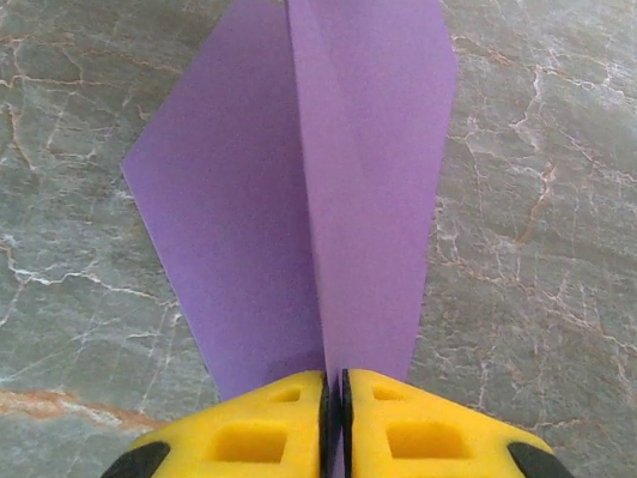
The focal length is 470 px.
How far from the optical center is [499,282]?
5.58 inches

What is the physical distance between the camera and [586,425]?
4.91 inches

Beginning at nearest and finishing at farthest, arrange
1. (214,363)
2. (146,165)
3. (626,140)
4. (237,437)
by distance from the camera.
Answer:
(237,437) < (214,363) < (146,165) < (626,140)

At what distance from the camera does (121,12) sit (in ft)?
0.563

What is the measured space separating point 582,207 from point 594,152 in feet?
0.098

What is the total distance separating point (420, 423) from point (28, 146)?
133 millimetres

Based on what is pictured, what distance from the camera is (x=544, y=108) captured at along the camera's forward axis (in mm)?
184

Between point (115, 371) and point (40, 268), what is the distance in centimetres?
3.4

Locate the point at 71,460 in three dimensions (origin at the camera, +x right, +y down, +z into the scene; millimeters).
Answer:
(-53, 48, 104)

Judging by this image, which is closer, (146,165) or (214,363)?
(214,363)

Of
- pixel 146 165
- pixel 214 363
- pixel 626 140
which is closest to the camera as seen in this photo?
pixel 214 363

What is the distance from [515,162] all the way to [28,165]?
15.8 cm

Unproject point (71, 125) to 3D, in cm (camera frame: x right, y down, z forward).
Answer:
(-7.6, -3.5, 14.5)

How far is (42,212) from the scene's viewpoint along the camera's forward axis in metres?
0.130

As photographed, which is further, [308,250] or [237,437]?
[308,250]

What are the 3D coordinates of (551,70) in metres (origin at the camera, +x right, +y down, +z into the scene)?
(0.102, -0.074, 0.197)

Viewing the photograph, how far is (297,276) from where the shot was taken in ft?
0.439

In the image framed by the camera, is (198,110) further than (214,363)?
Yes

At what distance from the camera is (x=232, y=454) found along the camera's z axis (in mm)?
75

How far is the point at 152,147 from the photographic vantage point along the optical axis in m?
0.145

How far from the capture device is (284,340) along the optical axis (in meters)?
0.125

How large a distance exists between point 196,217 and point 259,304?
0.032 metres

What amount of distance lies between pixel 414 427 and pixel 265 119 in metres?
0.114
